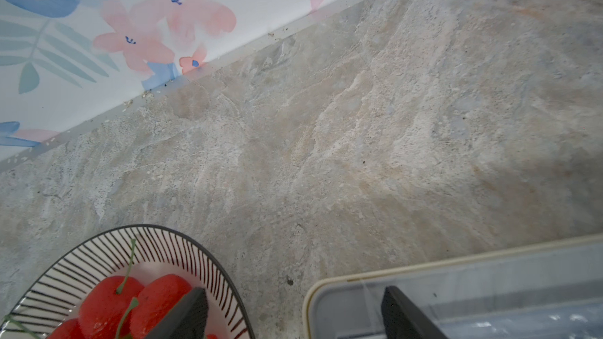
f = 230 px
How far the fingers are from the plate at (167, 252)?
0.115 m.
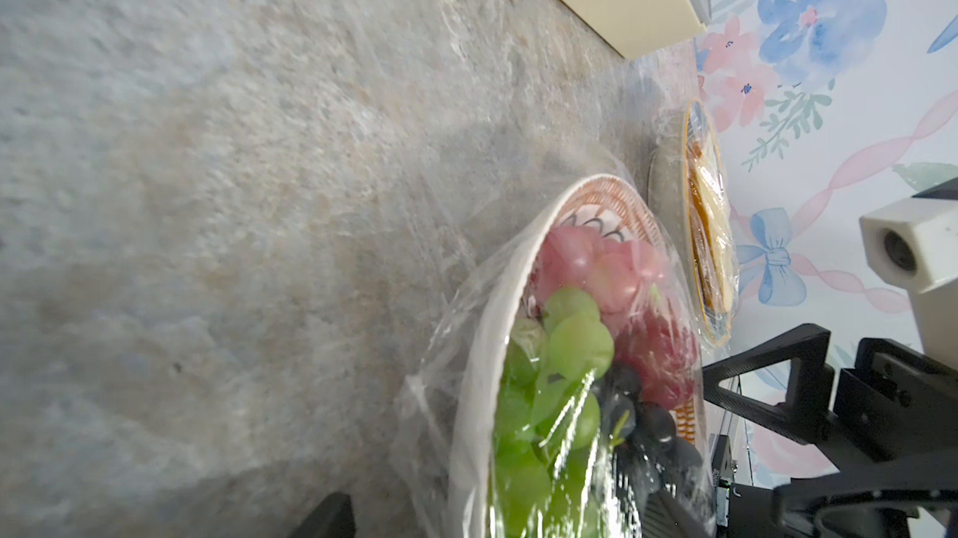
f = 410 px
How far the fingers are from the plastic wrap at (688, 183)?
0.271 m.
